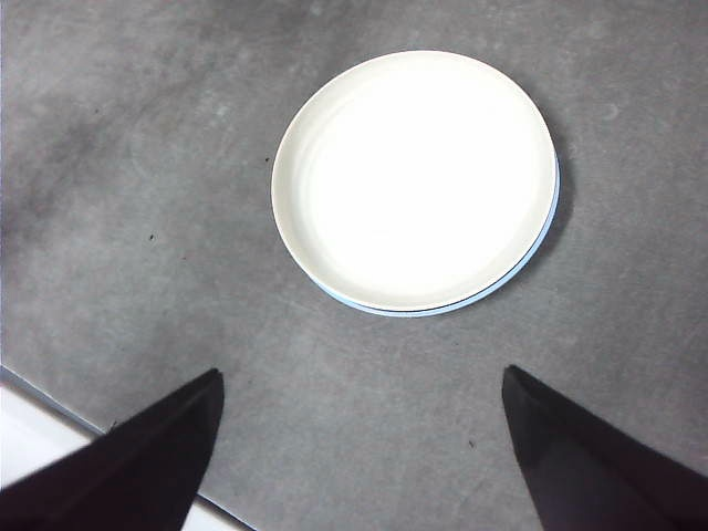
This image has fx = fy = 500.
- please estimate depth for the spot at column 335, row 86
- Roughly 16.4 in.
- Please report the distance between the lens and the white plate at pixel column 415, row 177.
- Roughly 15.4 in.
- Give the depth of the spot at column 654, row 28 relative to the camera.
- Roughly 15.2 in.
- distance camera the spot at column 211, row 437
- Roughly 4.5 in.
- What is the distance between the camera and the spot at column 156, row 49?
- Roughly 20.8 in.
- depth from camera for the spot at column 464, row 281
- Roughly 13.5 in.
